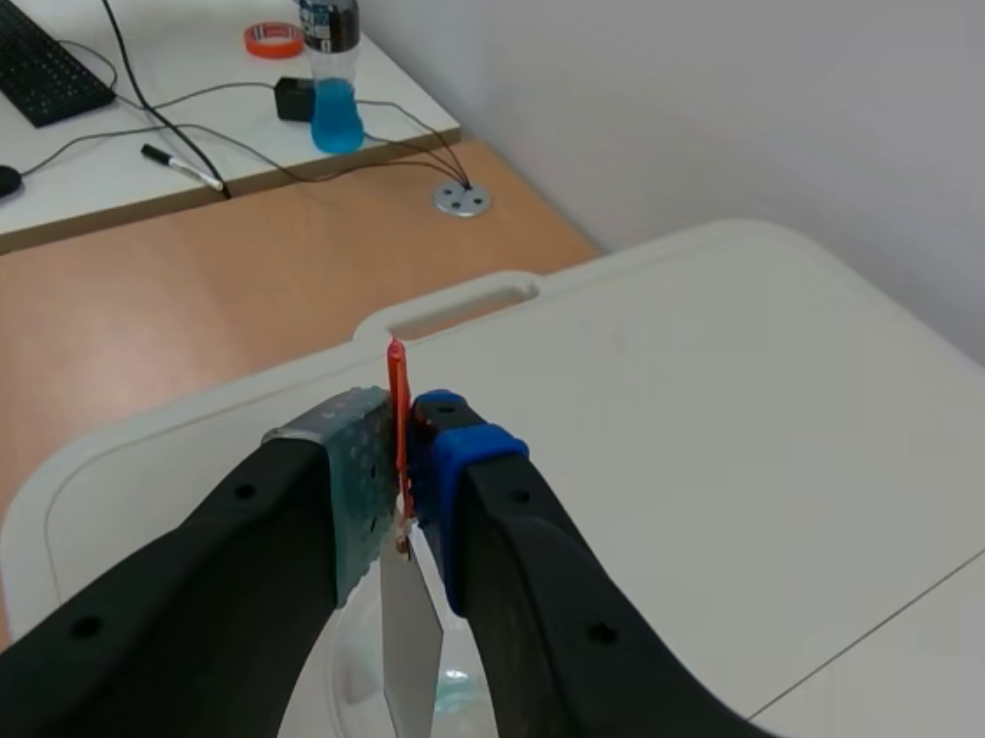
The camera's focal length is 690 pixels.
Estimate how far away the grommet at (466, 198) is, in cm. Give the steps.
True span ≈ 7.3 cm
Opposite edges: (433, 198), (489, 198)
Apparent span = 489 − 433 = 56 px
Distance from the camera = focal length × true span / apparent span = 690 × 7.3 / 56 = 89.9 cm
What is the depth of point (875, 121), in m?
0.510
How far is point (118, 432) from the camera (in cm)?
35.4
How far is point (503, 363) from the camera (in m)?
0.410
